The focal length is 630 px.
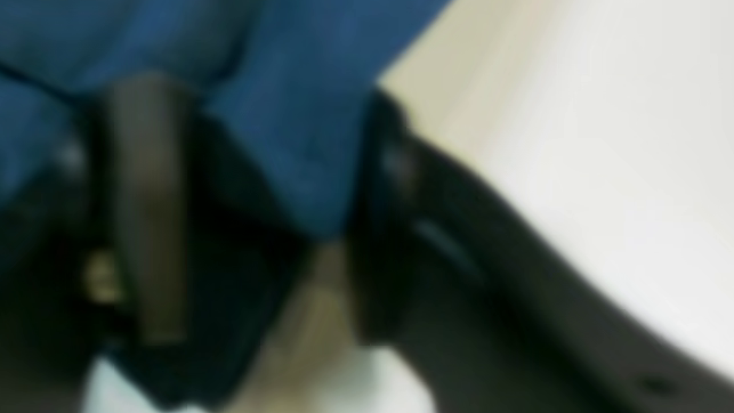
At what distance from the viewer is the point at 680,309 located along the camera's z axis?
0.399 feet

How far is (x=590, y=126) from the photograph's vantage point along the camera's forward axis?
117mm

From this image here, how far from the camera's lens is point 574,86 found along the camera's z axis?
0.382ft

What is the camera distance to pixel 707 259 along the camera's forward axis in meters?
0.121

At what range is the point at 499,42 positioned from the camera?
0.115m

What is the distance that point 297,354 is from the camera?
11.7 centimetres

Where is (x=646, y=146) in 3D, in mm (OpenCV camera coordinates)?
(48, -11, 118)

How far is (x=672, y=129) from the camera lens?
4.64 inches

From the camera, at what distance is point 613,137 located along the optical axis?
0.118 metres

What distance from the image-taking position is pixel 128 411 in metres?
0.116
